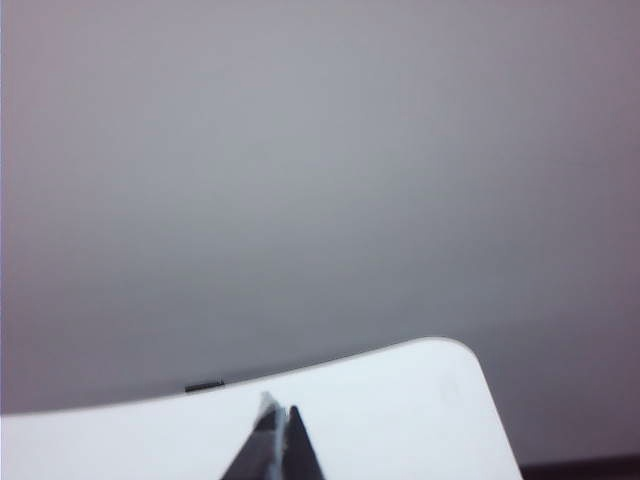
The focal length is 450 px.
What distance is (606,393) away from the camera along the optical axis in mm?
924

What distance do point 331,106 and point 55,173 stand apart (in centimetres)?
49.2

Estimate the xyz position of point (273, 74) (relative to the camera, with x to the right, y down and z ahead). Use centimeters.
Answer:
(-8.0, -25.3, 70.2)

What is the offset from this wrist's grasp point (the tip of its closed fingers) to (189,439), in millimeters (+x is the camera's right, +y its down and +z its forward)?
(-131, 169, 373)

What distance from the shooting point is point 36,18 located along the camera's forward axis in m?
0.685

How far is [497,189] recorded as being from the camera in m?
0.756

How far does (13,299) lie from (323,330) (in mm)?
620

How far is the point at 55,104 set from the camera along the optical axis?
73.9cm

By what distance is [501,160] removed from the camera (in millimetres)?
735

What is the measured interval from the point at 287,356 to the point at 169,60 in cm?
58.9

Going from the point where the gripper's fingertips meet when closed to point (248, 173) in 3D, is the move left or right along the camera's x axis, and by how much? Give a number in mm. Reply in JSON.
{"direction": "left", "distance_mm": 122}

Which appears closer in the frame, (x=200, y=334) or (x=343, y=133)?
(x=343, y=133)

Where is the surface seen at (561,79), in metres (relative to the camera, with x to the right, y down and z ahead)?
(0.351, -0.237, 0.680)

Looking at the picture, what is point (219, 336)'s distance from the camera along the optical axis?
0.923m

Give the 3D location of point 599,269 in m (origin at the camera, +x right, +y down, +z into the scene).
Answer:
(0.483, 0.055, 0.806)

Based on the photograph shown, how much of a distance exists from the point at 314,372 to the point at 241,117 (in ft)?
1.405

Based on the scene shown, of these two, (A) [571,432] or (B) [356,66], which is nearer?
(B) [356,66]

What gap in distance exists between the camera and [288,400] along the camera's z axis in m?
0.482

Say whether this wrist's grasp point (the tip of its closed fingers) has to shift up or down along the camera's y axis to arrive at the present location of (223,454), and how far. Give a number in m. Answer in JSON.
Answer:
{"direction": "down", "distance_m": 0.170}

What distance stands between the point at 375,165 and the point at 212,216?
30.1 cm

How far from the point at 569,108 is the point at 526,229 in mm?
204

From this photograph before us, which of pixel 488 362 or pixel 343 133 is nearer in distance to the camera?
pixel 343 133

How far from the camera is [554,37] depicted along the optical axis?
657 millimetres

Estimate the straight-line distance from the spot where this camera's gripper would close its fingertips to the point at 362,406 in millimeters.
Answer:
379

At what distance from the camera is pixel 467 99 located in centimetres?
70.0
